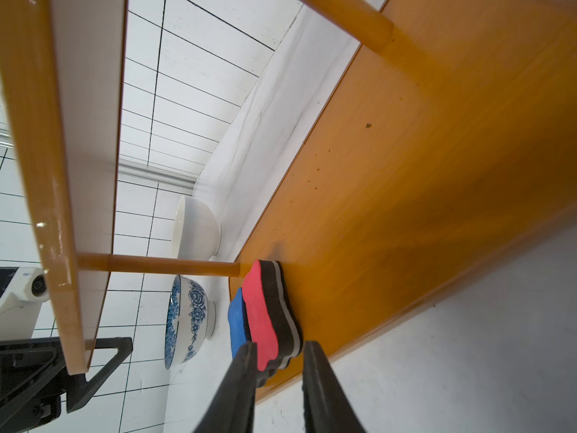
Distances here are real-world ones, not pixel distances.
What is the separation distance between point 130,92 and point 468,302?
0.55 metres

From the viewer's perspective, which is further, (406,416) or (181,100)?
(181,100)

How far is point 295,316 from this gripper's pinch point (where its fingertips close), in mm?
80

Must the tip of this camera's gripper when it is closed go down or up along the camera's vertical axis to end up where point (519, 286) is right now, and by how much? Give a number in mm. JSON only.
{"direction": "up", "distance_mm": 29}

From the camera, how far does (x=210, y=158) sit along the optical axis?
1.917ft

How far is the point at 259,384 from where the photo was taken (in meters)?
0.19

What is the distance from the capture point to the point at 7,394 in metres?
0.17

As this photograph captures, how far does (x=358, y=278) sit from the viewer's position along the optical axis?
0.426 ft

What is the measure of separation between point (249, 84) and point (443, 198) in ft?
1.28

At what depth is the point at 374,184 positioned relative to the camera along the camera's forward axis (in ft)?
0.43

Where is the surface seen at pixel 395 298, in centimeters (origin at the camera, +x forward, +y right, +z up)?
(11.1, 4.8, -3.4)

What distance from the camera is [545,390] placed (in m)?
0.07

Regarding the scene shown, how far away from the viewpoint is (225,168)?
17.63 inches

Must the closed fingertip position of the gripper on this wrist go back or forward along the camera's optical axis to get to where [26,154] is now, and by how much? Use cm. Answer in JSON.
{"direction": "back", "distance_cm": 2.6}

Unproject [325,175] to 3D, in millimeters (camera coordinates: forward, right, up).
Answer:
(172, 26, 27)

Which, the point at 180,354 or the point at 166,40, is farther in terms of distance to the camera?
the point at 166,40

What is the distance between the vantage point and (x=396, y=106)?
0.13 metres

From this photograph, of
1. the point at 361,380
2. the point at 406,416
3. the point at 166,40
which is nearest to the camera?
the point at 406,416

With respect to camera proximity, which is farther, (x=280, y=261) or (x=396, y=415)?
(x=280, y=261)

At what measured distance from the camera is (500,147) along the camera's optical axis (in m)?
0.09

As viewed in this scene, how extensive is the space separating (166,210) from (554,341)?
2.628ft

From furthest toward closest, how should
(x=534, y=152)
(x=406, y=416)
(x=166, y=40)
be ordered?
(x=166, y=40), (x=406, y=416), (x=534, y=152)

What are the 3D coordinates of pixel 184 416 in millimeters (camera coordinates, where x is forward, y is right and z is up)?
(415, -182, -326)

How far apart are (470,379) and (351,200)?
3.51 inches

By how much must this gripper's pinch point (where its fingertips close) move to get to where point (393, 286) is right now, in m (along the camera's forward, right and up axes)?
(0.017, 0.051, 0.021)

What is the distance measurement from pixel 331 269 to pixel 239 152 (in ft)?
0.98
